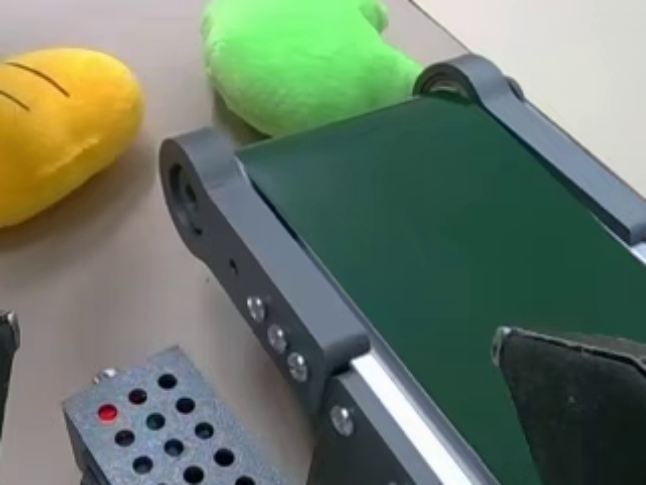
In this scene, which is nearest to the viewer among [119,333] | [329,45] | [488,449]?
[488,449]

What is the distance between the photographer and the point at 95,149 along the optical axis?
0.30 m

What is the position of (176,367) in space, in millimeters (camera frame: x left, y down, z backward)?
(43, 37, -230)

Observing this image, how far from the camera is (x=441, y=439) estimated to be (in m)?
0.19

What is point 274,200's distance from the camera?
235 millimetres

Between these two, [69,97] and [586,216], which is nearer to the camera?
[586,216]

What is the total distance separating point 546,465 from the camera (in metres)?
0.10

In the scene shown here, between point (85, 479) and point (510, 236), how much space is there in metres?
0.14

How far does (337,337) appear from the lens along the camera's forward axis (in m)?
0.20

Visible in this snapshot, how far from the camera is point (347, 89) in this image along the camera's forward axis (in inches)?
12.76

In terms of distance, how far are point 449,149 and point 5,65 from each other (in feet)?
0.58

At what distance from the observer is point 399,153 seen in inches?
10.20

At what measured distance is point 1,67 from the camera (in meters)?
0.30

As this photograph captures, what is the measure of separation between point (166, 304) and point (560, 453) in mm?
211

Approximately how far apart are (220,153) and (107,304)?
3.19 inches

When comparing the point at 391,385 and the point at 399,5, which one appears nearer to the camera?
the point at 391,385

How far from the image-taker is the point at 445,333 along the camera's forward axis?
0.686ft

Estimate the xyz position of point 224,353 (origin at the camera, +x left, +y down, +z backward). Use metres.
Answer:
(0.035, 0.039, -0.276)

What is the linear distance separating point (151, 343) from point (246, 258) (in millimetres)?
75

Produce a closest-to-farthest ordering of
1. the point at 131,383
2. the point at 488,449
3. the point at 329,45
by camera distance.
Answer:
the point at 488,449
the point at 131,383
the point at 329,45

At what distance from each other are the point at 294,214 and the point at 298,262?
23mm

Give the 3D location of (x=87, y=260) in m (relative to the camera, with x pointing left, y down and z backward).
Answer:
(0.090, 0.007, -0.296)
